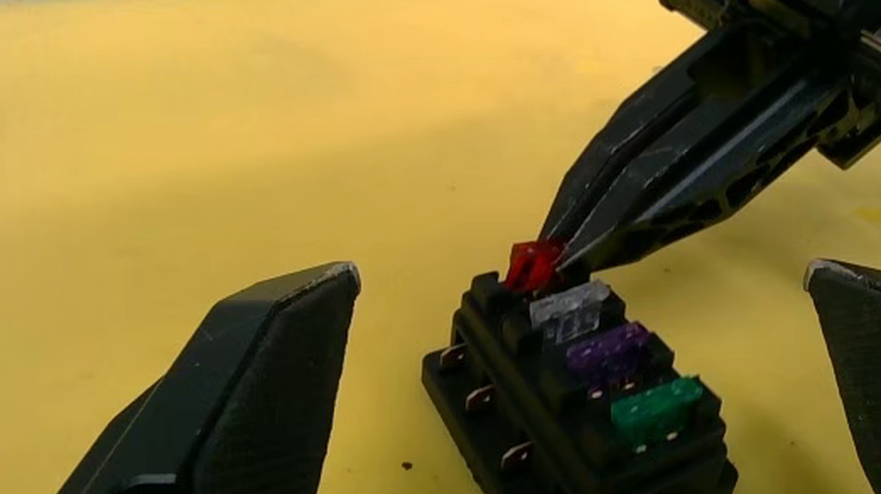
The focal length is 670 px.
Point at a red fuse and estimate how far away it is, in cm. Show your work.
Location: (532, 262)
Opposite edges: (528, 291), (539, 242)
Apparent size = sqrt((539 - 528)^2 + (291 - 242)^2) = 50 px
Actual size: about 1.2 cm
Distance = focal length * actual size / apparent size = 670 * 1.2 / 50 = 16.1 cm
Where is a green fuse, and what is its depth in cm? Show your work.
Location: (652, 417)
Opposite edges: (652, 388), (670, 438)
Apparent size = sqrt((670 - 652)^2 + (438 - 388)^2) = 53 px
Actual size: about 1.1 cm
Distance = focal length * actual size / apparent size = 670 * 1.1 / 53 = 13.9 cm
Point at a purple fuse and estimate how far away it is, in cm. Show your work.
Location: (603, 359)
Opposite edges: (574, 374), (645, 343)
Apparent size = sqrt((645 - 574)^2 + (374 - 343)^2) = 77 px
Actual size: about 1.7 cm
Distance = focal length * actual size / apparent size = 670 * 1.7 / 77 = 14.8 cm
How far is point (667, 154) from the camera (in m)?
0.147
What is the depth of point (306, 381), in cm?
8.0
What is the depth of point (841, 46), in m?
0.138
